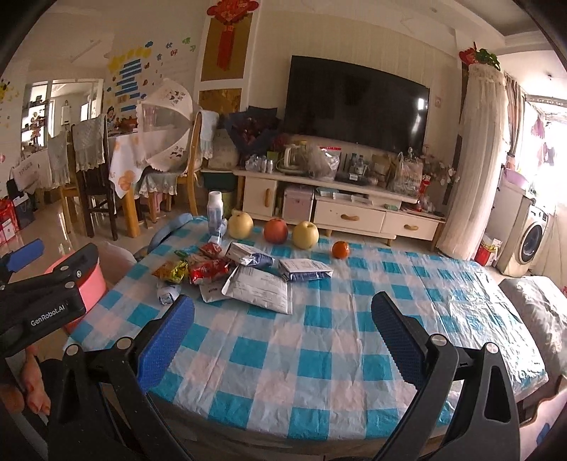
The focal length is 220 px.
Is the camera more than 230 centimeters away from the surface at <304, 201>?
no
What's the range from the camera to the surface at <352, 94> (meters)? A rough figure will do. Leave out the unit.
1.42
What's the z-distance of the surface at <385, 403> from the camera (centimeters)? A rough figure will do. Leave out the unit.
24
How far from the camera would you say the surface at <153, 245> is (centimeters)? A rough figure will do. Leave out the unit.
58
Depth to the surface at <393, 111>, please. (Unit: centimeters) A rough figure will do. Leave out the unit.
142
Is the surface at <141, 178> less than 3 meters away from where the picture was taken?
yes
